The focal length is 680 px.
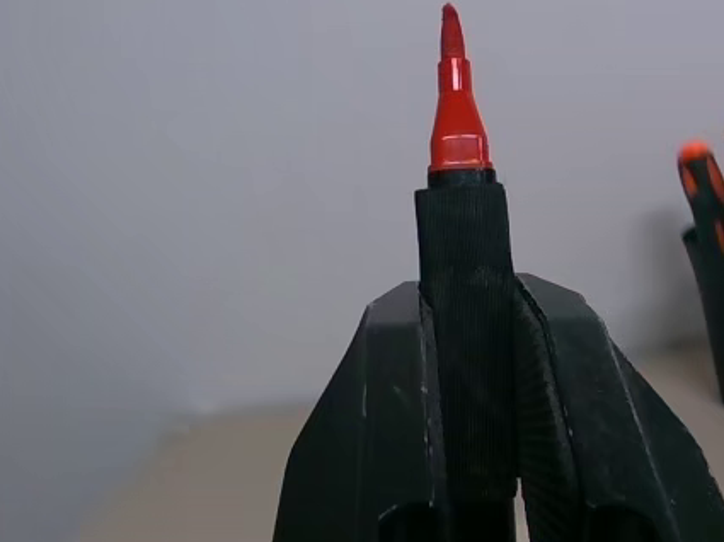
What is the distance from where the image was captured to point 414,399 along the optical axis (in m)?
0.068

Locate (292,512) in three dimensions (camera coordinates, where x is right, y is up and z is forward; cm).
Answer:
(-0.6, -2.2, 6.3)

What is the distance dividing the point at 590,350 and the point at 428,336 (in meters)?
0.019

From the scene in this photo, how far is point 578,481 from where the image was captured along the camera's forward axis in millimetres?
60

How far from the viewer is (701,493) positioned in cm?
6.0

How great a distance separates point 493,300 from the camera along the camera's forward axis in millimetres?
90

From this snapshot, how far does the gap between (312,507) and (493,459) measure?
1.34 inches

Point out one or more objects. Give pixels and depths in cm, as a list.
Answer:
- red marker [457,111]: 10.0 cm

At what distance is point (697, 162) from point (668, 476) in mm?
430

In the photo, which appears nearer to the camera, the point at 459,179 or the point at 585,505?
the point at 585,505

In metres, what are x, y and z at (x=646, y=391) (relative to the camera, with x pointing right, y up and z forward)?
(0.030, -0.013, 0.069)

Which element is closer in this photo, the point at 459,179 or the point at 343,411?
the point at 343,411

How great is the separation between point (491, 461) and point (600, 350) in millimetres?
25

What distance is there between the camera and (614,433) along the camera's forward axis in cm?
6.3

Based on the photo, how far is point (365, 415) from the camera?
6.8cm

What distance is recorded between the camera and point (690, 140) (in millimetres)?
495

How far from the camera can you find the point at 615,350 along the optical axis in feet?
0.240
